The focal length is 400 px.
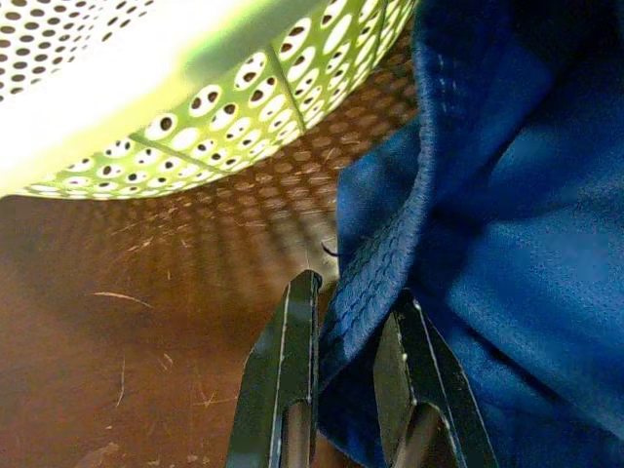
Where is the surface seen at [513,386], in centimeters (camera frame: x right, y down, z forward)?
(4.8, 3.7, 9.4)

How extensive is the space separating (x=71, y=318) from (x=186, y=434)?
3.33 inches

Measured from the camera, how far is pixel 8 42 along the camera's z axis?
0.678 feet

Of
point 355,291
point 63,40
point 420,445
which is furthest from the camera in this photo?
point 63,40

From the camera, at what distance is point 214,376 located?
0.148 metres

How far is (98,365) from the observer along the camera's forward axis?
0.169 metres

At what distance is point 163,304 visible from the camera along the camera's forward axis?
16.8 cm

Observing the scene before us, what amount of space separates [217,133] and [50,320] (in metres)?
0.146

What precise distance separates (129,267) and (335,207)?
0.102 metres

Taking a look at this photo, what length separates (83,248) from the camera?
0.195 metres

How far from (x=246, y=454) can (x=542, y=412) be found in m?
0.071

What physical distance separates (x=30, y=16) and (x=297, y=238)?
0.198 meters

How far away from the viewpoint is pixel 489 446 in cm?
6.2

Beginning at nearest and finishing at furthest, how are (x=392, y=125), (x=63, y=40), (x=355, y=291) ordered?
(x=355, y=291) → (x=392, y=125) → (x=63, y=40)

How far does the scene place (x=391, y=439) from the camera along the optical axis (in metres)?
0.073

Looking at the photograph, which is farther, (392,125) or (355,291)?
(392,125)

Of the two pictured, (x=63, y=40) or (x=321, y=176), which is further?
(x=63, y=40)

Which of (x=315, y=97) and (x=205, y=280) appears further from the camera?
(x=205, y=280)

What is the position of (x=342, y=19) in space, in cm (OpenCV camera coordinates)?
(0.6, -4.8, 8.8)

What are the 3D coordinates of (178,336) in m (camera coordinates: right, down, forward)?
(-0.055, 0.042, 0.160)

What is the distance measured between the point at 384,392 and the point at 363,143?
0.102 meters

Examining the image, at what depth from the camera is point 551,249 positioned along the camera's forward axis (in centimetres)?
9.5

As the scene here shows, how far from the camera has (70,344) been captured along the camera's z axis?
0.584 feet
